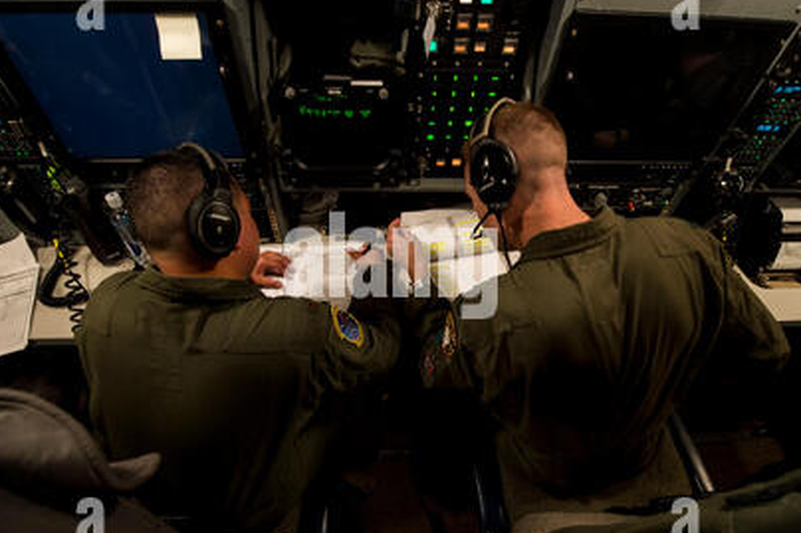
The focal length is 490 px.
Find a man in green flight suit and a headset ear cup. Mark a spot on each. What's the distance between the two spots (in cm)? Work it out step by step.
Man in green flight suit: pixel (583, 325), depth ≈ 71.8 cm
Headset ear cup: pixel (492, 173), depth ≈ 83.2 cm
Gap across the image ≈ 27.3 cm
Depth gap = 83.2 - 71.8 = 11.4 cm
Distance = √(gap across the image² + depth gap²) = √(27.3² + 11.4²) = 29.6 cm
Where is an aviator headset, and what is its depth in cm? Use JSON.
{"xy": [213, 207], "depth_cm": 74.3}
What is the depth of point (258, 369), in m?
0.715
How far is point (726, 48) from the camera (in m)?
0.864
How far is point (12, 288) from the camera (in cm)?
105.5
